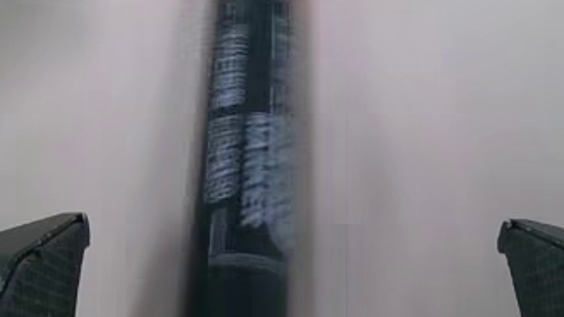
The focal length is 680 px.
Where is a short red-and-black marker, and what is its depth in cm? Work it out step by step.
Pixel: (246, 135)
Edges: (204, 132), (298, 138)
Size in pixels = √((298 - 204)² + (138 - 132)²) = 94 px
Real size ≈ 1.9 cm
Distance from the camera = focal length × real size / size in pixels = 680 × 1.9 / 94 = 13.7 cm
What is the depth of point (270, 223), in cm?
12.2
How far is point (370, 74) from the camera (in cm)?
15.6
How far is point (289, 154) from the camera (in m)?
0.134
